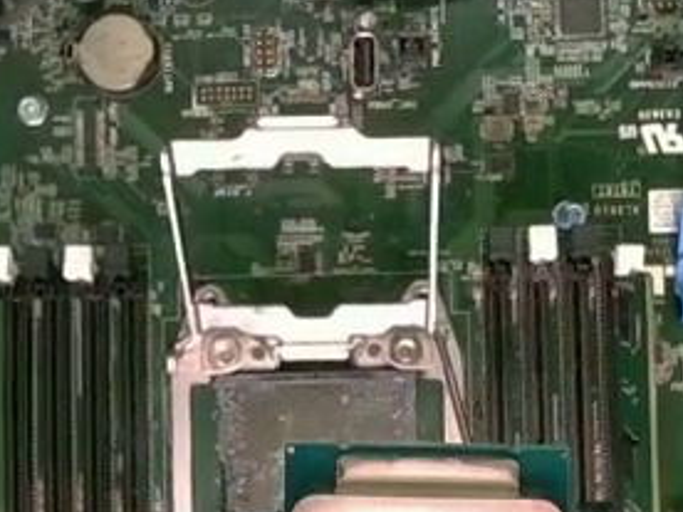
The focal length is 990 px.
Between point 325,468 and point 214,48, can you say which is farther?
point 214,48

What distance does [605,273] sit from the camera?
249mm

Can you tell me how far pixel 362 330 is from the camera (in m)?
0.252

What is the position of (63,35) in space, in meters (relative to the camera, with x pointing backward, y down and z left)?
(-0.260, -0.059, 0.074)

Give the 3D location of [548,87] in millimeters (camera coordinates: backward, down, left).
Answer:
(-255, -45, -55)

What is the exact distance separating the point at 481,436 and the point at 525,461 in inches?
3.99

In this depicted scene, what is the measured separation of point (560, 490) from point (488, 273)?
0.105m

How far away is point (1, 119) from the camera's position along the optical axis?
261mm

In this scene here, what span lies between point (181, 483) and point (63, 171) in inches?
3.42

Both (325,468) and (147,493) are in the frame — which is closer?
(325,468)

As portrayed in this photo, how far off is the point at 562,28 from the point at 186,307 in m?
0.123

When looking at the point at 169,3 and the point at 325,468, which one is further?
the point at 169,3

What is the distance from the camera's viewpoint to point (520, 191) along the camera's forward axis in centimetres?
25.7

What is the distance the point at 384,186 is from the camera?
10.15 inches

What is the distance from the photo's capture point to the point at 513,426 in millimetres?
255

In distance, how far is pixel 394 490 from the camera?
0.503ft

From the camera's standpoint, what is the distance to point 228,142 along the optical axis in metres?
0.210
